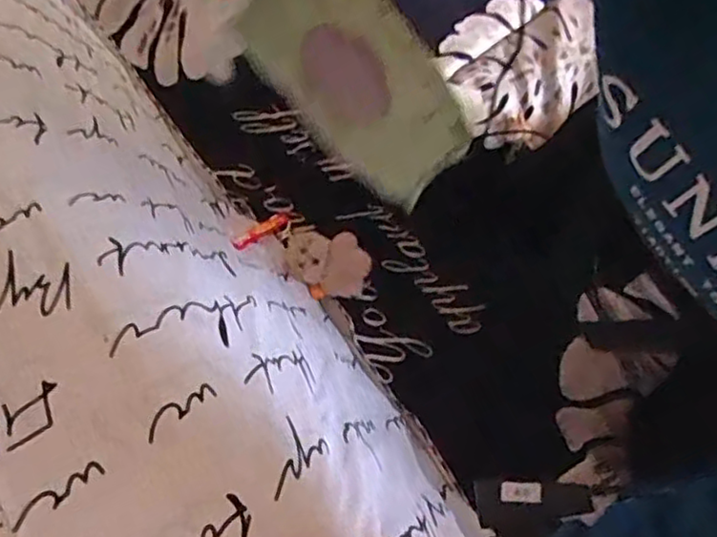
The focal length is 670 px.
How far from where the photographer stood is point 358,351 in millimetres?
843

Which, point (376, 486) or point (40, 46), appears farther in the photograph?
point (40, 46)

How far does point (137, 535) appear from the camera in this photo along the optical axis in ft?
1.469

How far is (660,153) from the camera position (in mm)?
320

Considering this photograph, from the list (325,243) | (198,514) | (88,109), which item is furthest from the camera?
(325,243)

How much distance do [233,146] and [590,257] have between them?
0.557m

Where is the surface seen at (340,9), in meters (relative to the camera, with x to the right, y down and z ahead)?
(-0.016, -0.225, 0.572)

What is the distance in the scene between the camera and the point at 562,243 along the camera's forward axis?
89.7 centimetres

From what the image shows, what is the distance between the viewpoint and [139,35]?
102.7 cm

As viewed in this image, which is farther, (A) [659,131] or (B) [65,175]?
(B) [65,175]

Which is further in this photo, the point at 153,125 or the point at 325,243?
the point at 153,125

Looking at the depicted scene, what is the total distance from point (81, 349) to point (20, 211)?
0.137 meters

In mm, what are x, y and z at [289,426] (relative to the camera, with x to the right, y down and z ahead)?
(-54, 124, 529)

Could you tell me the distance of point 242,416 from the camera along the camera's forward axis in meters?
0.508

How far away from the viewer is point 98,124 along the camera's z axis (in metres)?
0.722

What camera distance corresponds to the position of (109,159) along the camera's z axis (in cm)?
68.7

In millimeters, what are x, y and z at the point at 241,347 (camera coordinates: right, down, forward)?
(-100, 67, 565)

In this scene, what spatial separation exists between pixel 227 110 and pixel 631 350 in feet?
2.210

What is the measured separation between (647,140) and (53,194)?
18.25 inches

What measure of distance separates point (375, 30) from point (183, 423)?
1.193 feet

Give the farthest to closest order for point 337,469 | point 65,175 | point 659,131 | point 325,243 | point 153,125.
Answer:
point 153,125 > point 325,243 > point 65,175 > point 337,469 > point 659,131

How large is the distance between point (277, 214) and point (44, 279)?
42.8cm

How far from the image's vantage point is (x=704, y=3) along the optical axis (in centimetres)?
26.6
